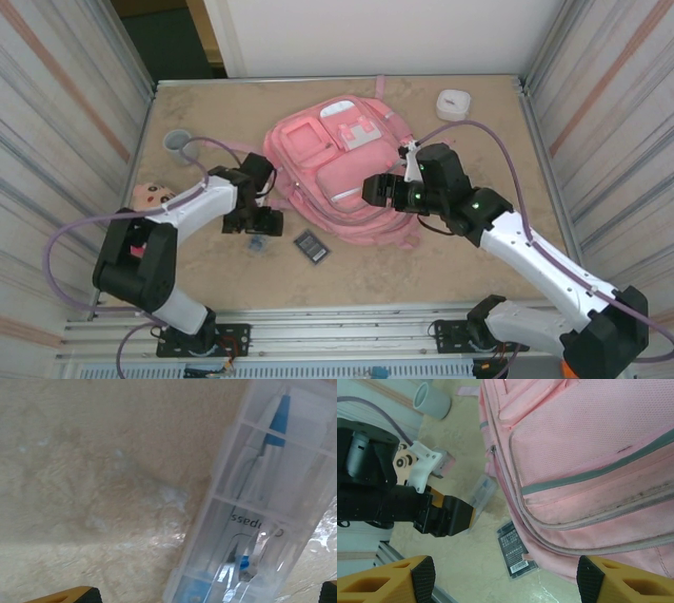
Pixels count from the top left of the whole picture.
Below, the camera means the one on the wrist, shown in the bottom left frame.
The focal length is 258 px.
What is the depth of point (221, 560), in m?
0.118
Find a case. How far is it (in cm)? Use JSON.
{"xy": [268, 515], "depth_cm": 10.9}
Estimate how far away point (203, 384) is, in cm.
9.2
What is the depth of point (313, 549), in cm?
11.5
